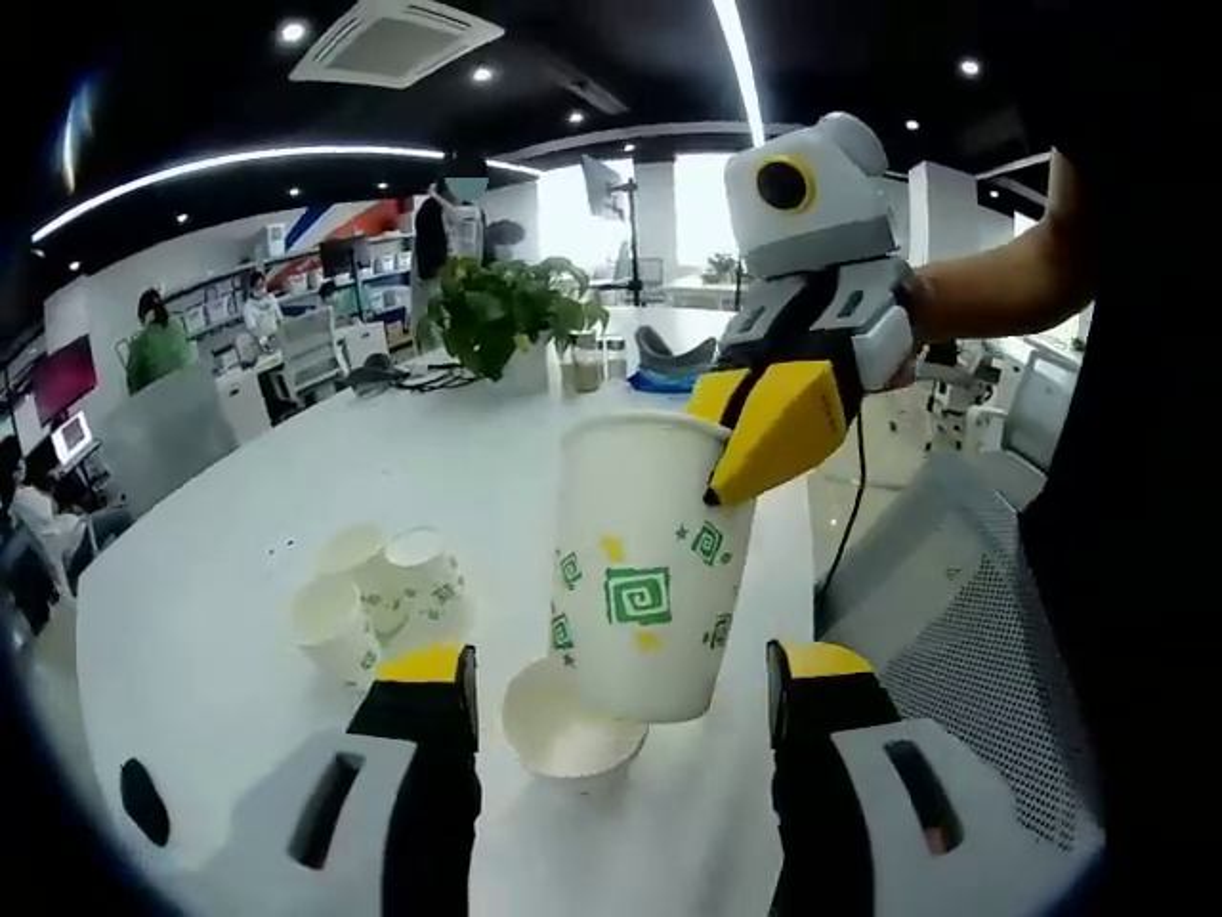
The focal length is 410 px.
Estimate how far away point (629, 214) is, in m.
2.142
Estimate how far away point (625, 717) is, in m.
0.096
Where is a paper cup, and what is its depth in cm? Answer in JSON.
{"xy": [652, 558], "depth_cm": 9.8}
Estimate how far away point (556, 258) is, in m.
0.744
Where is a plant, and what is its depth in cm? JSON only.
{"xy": [493, 310], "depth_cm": 67.2}
